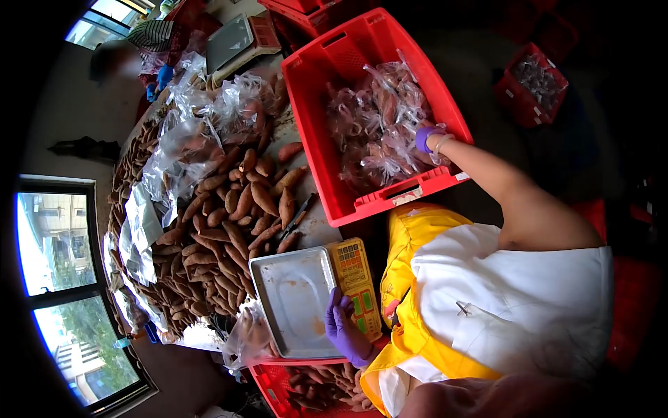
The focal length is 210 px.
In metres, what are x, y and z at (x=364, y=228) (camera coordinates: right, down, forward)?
(0.100, 0.101, 1.138)

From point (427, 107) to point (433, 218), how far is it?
48.8cm

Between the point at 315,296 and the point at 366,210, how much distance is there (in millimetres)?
271

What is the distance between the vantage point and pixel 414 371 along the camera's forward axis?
0.178 metres

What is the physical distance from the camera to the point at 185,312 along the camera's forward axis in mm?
758

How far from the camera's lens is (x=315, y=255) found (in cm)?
54.2

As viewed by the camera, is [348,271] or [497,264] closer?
[497,264]

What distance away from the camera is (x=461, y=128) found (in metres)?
0.442

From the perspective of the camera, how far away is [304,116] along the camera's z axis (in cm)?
64.5

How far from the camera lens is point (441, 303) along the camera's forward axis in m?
0.191

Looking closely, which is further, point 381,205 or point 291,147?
point 291,147

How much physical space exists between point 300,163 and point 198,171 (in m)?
0.337

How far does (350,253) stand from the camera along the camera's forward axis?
22.66 inches

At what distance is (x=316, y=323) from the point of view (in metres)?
0.550

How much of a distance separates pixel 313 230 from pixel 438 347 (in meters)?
0.527

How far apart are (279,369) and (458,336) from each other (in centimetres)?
93.1

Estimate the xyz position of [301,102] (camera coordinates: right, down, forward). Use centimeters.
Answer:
(-15.1, -36.3, 65.5)

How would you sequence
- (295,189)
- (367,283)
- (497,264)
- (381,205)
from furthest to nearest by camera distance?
(295,189)
(367,283)
(381,205)
(497,264)

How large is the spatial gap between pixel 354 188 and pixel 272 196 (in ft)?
0.901

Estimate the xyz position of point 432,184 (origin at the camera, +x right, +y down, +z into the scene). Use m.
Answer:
(0.204, -0.059, 0.471)

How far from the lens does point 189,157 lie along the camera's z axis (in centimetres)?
50.4

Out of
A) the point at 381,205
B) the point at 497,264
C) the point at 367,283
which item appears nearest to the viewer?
the point at 497,264

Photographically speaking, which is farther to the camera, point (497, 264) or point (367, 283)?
point (367, 283)
